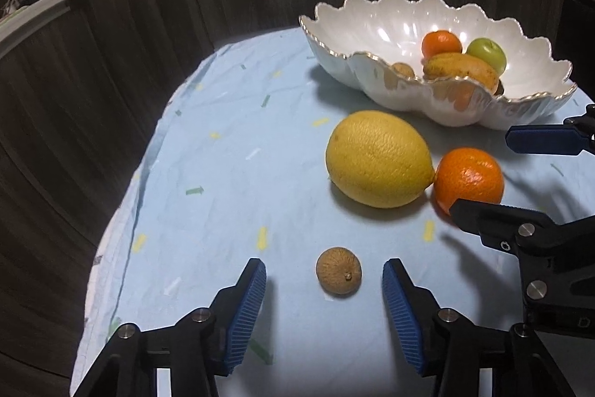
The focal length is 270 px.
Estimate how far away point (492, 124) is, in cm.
16.6
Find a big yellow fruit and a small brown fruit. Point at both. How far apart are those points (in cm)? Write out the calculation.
Big yellow fruit: at (376, 158), depth ≈ 12.8 cm
Small brown fruit: at (338, 268), depth ≈ 12.0 cm
Offset across the image ≈ 5.5 cm
Depth offset = 12.8 − 12.0 = 0.8 cm
Straight-line distance = √(offset across the image² + depth offset²) = √(5.5² + 0.8²) = 5.6 cm
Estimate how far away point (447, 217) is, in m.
0.15
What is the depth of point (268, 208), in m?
0.17
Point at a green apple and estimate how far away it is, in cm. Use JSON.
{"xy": [483, 48], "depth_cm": 20.9}
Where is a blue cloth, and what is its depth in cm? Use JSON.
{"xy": [231, 183], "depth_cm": 18.0}
